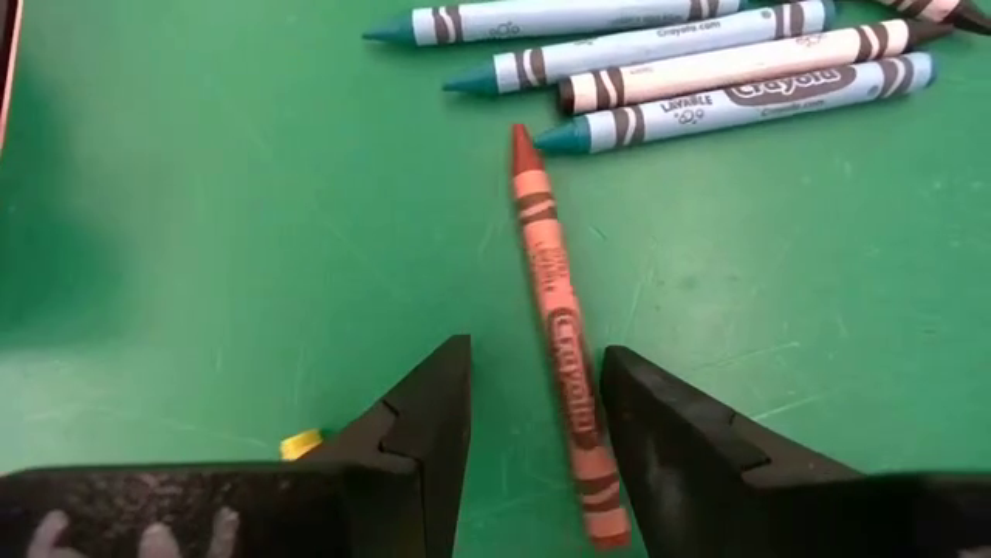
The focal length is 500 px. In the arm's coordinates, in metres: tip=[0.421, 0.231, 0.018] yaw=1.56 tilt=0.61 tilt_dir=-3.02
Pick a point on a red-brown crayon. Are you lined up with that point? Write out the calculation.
Red-brown crayon: pixel (558, 334)
Where the gripper would land if lowered vertically: (549, 366)
Error right in the picture ~ 0.002 m
Error up in the picture ~ 0.007 m
Picture right, in the arm's axes = (cos(yaw), sin(yaw)) = (cos(1.56), sin(1.56)) = (0.011, 1.000)
Picture up, in the arm's axes = (-sin(yaw), cos(yaw)) = (-1.000, 0.011)
Move = error right * picture right + error up * picture up = 0.002 * (0.011, 1.000) + 0.007 * (-1.000, 0.011) = (-0.007, 0.002) m
Target = tip + move = (0.421, 0.231) + (-0.007, 0.002) = (0.414, 0.233) m
Length of the move = sqrt((-0.007)**2 + 0.002**2) = 0.007 m
Lined up (within 0.02 m)? 0.007 < 0.02, so yes
